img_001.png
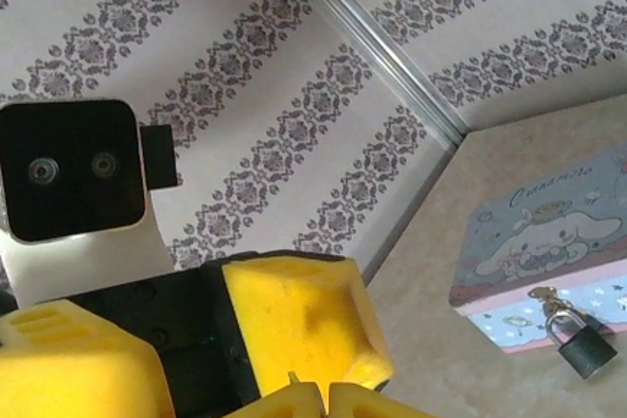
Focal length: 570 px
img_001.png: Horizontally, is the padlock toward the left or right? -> right
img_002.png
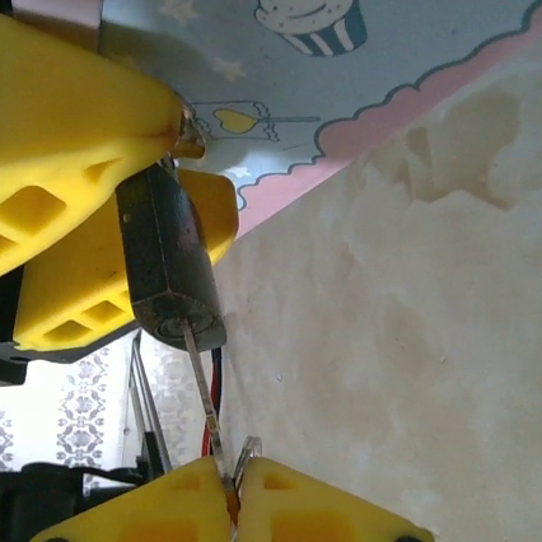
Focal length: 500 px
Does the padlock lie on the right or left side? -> left
